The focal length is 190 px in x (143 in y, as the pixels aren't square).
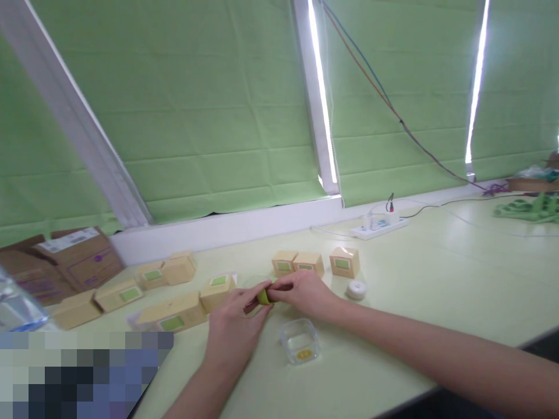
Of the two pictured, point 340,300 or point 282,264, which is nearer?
point 340,300

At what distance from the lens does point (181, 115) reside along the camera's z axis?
2.323ft

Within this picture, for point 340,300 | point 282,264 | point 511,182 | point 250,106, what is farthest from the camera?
point 511,182

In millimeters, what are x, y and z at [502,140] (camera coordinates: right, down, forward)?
(1086, -449, 823)

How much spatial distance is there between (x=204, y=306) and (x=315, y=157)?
75.9 cm

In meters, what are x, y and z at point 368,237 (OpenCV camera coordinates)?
(0.280, 0.114, 0.565)

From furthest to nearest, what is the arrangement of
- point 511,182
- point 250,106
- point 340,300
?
point 511,182 > point 250,106 > point 340,300

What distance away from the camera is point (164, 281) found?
52.1 centimetres

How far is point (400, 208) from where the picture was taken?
63.1cm

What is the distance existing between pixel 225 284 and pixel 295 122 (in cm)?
77.5

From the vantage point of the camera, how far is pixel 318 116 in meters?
0.751

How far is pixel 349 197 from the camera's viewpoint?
0.766 metres

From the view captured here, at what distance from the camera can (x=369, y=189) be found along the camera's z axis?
76.3 cm

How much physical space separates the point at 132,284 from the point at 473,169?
1516 mm

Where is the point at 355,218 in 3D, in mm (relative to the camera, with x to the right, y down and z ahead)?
(332, 52, 789)

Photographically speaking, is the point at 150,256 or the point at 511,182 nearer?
the point at 150,256

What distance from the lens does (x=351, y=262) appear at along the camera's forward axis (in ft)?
1.247

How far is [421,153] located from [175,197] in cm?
108.6

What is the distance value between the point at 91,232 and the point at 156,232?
0.540ft

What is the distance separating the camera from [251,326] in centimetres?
26.4

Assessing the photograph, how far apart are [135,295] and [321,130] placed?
2.986 ft

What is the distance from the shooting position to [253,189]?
0.828m
